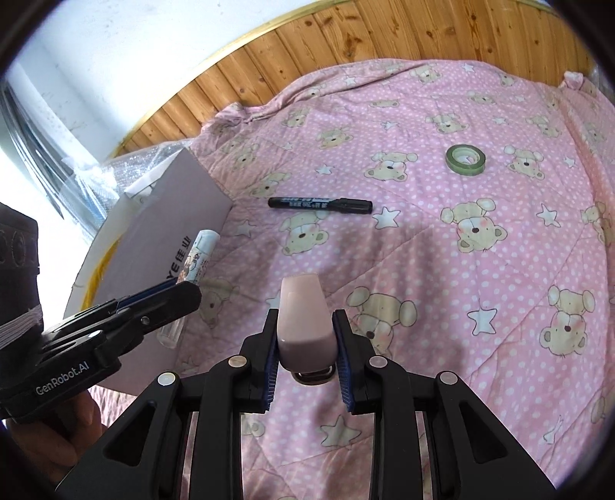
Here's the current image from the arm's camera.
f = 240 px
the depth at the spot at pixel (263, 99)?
51.1 centimetres
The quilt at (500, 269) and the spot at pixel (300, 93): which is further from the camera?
The spot at pixel (300, 93)
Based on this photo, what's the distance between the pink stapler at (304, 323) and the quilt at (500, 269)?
16.0 centimetres
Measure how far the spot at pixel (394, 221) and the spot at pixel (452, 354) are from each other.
12.9 centimetres
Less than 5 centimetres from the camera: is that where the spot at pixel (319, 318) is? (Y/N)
N
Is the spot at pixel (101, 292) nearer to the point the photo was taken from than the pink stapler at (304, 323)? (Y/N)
N
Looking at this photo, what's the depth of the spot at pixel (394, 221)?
20.9 centimetres
